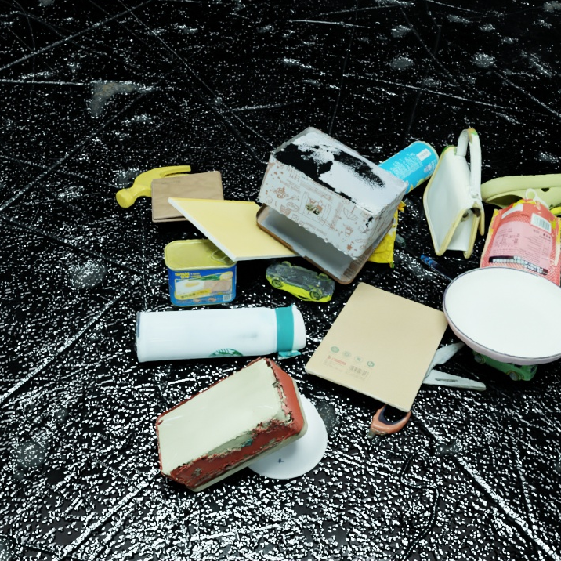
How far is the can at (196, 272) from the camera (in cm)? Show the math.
Edges: (165, 264), (236, 264)
Real span parallel to the image plane ~ 10.2 cm
Apparent span = 236 - 165 = 71 px
Focal length ~ 720 px
Distance from the camera = focal length * real span / apparent span = 720 * 10.2 / 71 = 103.4 cm
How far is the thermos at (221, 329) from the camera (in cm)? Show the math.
Edges: (136, 338), (305, 329)
Real span parallel to the image plane ~ 22.9 cm
Apparent span = sqrt((305 - 136)**2 + (338 - 329)**2) = 169 px
Distance from the camera = focal length * real span / apparent span = 720 * 22.9 / 169 = 97.6 cm
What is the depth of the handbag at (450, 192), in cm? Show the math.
Edges: (462, 131), (468, 257)
Real span parallel to the image plane ~ 20.0 cm
Apparent span = sqrt((468 - 462)**2 + (257 - 131)**2) = 126 px
Distance from the camera = focal length * real span / apparent span = 720 * 20.0 / 126 = 114.3 cm
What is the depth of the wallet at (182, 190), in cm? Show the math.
Edges: (151, 201), (223, 193)
Real span parallel to the image plane ~ 11.5 cm
Apparent span = sqrt((223 - 151)**2 + (201 - 193)**2) = 72 px
Distance from the camera = focal length * real span / apparent span = 720 * 11.5 / 72 = 115.0 cm
